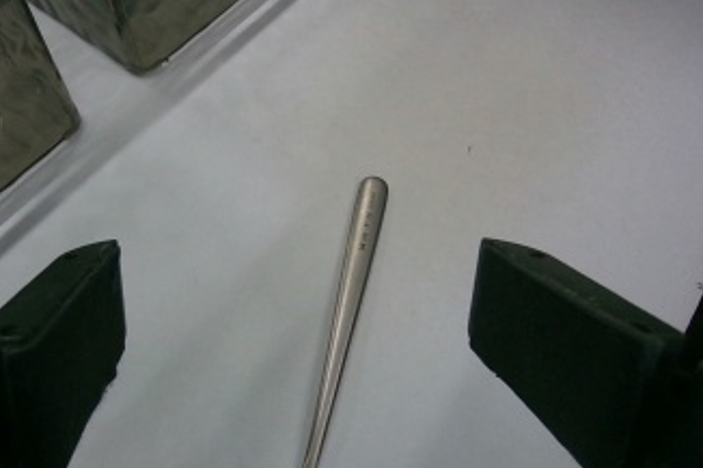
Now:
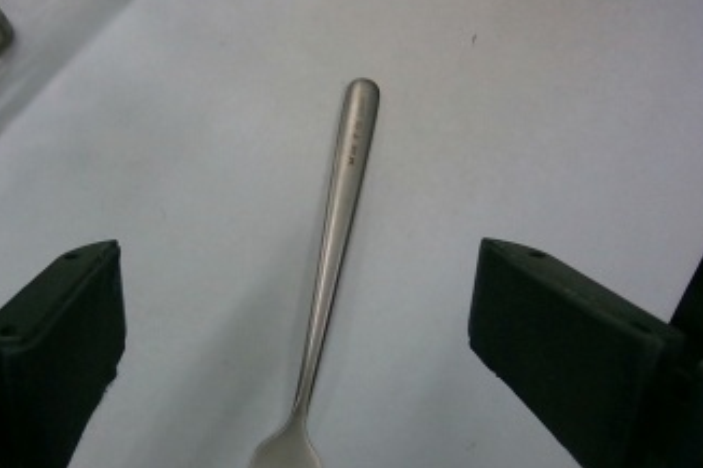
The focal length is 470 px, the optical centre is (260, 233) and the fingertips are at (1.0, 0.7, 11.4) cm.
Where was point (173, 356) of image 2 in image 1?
[195, 411]
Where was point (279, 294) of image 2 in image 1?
[294, 359]
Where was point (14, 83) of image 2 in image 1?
[76, 161]
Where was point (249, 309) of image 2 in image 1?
[266, 372]
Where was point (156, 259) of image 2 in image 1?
[186, 321]
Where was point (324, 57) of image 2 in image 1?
[341, 156]
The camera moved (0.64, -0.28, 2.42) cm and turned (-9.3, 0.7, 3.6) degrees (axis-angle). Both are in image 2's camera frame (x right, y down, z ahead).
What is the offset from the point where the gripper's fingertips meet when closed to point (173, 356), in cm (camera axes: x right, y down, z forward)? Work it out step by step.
Same point in image 1: (195, 411)
Lens distortion: small
Without the rotation = (195, 411) rotated by (9.3, -0.7, -3.6) degrees = (201, 332)
Shift in x = 201 - 173 = 28 px
Pixels from centre = 201 - 260 = -59 px
Depth = (focal length · move right - pixels from centre · move ahead) / shift = (470 · 0.64 - (-59) · 2.42) / 28 = (300.8 - (-142.78)) / 28 = 443.58 / 28 = 15.8 cm
Right of the camera = (x - centre x) · depth / focal length = (173 - 260) · 15.8 / 470 = -2.9 cm
Down from the camera = (y - centre y) · depth / focal length = (356 - 233) · 15.8 / 470 = 4.1 cm
From the fingertips = (right, down, depth) - fingertips = (-2.9, 4.1, 15.8) - (1.0, 0.7, 11.4) = (-3.9, 3.4, 4.4) cm
Would the fingertips close on that exact spot? no
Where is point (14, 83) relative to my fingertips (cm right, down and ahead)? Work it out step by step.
Same point in image 1: (76, 161)
Lens distortion: small
Without the rotation = (76, 161) rotated by (9.3, -0.7, -3.6) degrees = (56, 92)
Shift in x = 56 - 14 = 42 px
Pixels from centre = 56 - 260 = -204 px
Depth = (focal length · move right - pixels from centre · move ahead) / shift = (470 · 0.64 - (-204) · 2.42) / 42 = (300.8 - (-493.68)) / 42 = 794.48 / 42 = 18.9 cm
Right of the camera = (x - centre x) · depth / focal length = (14 - 260) · 18.9 / 470 = -9.9 cm
Down from the camera = (y - centre y) · depth / focal length = (83 - 233) · 18.9 / 470 = -6.0 cm
From the fingertips = (right, down, depth) - fingertips = (-9.9, -6.0, 18.9) - (1.0, 0.7, 11.4) = (-10.9, -6.7, 7.5) cm
Would the fingertips close on that exact spot? no
